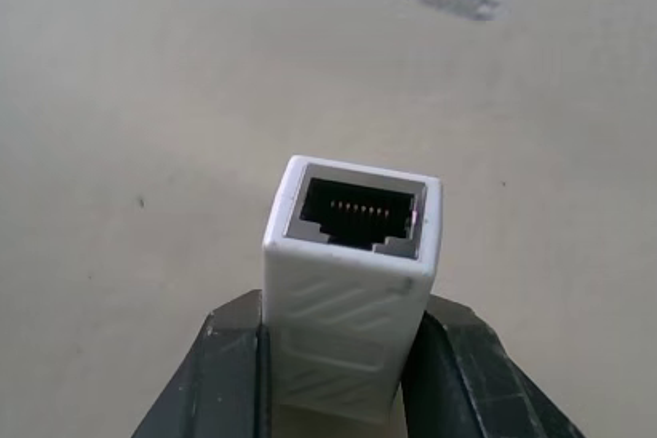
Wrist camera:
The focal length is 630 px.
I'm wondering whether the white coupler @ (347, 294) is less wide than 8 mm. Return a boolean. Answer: false
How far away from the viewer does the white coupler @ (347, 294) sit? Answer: 79 mm
